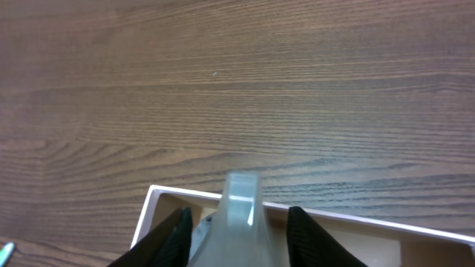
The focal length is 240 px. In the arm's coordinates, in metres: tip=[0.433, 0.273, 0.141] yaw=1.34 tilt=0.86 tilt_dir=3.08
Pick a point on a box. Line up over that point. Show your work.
Box: pixel (388, 244)
Going straight down, the gripper lands at: (265, 231)
Error right in the image ≈ 0.106 m
Error up in the image ≈ -0.011 m
Image right, in the arm's axes = (cos(yaw), sin(yaw)) = (cos(1.34), sin(1.34)) = (0.229, 0.973)
Image up, in the arm's axes = (-sin(yaw), cos(yaw)) = (-0.973, 0.229)
Move = error right × image right + error up × image up = 0.106 × (0.229, 0.973) + (-0.011) × (-0.973, 0.229) = (0.035, 0.101) m
Goal = tip + move = (0.433, 0.273) + (0.035, 0.101) = (0.468, 0.374) m
Length of the move = √(0.035² + 0.101²) = 0.107 m
Lined up before moving (within 0.02 m)? 0.107 ≥ 0.02, so no
